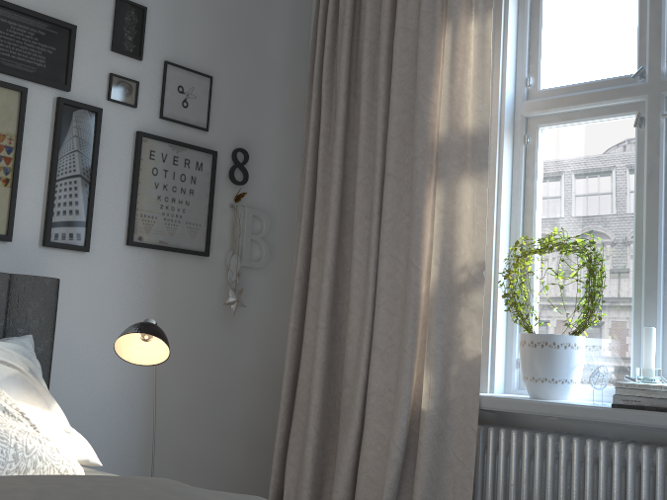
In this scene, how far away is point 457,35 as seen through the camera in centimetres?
300

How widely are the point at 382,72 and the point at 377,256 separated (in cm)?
68

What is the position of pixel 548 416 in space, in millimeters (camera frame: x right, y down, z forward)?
(700, 541, 2828)

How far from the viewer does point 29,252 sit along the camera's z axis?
9.43 ft

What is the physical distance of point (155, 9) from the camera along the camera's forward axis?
327 centimetres

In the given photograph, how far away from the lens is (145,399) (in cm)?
319

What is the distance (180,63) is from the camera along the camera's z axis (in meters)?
3.34

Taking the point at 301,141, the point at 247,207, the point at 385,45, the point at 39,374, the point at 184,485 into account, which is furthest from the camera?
the point at 301,141

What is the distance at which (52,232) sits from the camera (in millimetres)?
2925

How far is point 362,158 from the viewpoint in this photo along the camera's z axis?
3237 millimetres

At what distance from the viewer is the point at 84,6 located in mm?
3049

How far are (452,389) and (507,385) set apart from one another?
29 cm

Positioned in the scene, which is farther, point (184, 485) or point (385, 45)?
point (385, 45)

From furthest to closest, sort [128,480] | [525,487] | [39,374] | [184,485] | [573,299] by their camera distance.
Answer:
[573,299] > [525,487] > [39,374] > [184,485] > [128,480]

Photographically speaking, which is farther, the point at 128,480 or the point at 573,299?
the point at 573,299

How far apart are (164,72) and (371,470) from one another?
1.63 metres

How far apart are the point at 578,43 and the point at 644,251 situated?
811 millimetres

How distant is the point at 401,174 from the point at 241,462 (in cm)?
133

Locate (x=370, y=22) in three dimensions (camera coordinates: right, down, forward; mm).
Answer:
(139, -862, 3307)

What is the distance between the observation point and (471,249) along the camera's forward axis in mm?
2888

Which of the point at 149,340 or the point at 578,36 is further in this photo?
the point at 578,36

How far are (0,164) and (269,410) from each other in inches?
57.9

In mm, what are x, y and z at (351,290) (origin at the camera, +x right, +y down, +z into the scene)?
(65, 145, 3170)
